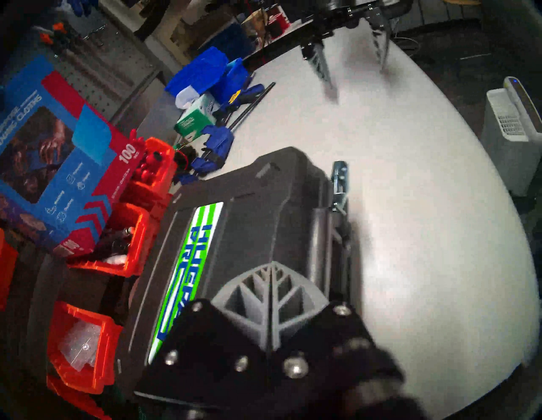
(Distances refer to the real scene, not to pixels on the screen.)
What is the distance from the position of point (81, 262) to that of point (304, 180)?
0.343 meters

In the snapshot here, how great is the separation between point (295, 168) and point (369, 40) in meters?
0.504

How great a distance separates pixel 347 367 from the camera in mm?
51

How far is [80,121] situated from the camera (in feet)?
0.751

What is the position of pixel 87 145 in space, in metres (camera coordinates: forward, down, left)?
(0.238, -0.089, 0.248)

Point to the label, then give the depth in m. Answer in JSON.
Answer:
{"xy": [190, 264], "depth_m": 0.176}

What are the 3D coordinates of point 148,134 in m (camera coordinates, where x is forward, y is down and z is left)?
(0.502, -0.200, 0.319)

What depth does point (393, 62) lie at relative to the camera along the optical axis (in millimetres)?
335

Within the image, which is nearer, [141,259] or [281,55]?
[141,259]

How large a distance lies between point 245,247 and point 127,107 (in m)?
0.589

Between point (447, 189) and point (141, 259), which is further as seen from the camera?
point (141, 259)

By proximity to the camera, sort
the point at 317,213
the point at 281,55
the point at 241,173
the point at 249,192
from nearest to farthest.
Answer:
1. the point at 317,213
2. the point at 249,192
3. the point at 241,173
4. the point at 281,55

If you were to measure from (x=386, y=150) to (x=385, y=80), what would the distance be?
0.546ft

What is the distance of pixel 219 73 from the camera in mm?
548

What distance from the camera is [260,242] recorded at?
13.7 cm

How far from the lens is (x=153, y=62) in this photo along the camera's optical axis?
1.934ft

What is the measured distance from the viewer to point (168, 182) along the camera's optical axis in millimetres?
365

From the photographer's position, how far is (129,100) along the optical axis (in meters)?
0.496
